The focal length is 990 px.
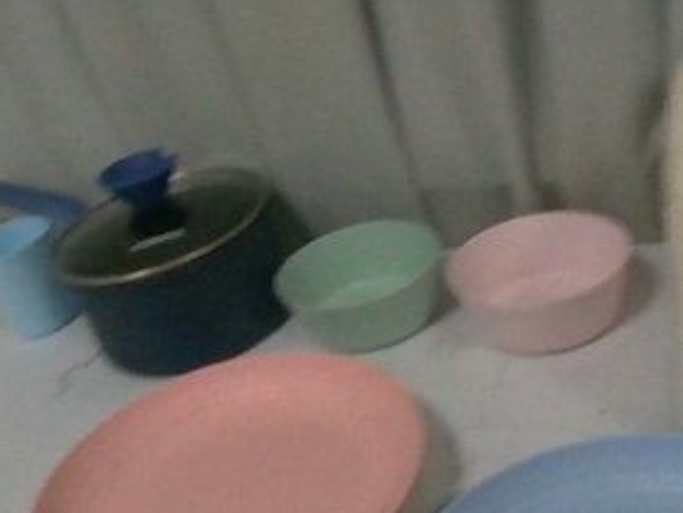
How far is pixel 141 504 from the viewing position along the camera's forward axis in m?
0.59

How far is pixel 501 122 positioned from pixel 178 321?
0.859 feet

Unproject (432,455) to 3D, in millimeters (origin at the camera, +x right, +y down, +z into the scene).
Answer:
(53, 117, 568)

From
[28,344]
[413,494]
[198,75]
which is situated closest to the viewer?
[413,494]

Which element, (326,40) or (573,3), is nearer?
(573,3)

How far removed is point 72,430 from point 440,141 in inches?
13.15

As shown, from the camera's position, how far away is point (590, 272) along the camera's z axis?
2.193ft

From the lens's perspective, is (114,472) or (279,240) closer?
(114,472)

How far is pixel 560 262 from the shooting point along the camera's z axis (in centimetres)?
68.3

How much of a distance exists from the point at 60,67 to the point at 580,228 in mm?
424

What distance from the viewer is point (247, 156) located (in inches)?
30.67

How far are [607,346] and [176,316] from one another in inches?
11.55

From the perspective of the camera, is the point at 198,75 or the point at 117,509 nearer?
the point at 117,509

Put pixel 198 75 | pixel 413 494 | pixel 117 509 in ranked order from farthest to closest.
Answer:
pixel 198 75 → pixel 117 509 → pixel 413 494

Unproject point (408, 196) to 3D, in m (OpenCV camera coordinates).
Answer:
(0.050, -0.044, 0.748)

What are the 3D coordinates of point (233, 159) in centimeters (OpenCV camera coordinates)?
(-8.6, -7.6, 78.8)

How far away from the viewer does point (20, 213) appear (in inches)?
35.79

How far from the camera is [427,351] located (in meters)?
0.66

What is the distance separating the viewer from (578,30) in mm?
613

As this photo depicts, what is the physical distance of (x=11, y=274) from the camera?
2.620 ft

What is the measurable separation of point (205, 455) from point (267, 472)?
0.05 metres

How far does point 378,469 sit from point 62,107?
0.43 metres

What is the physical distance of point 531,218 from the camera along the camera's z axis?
2.262 ft
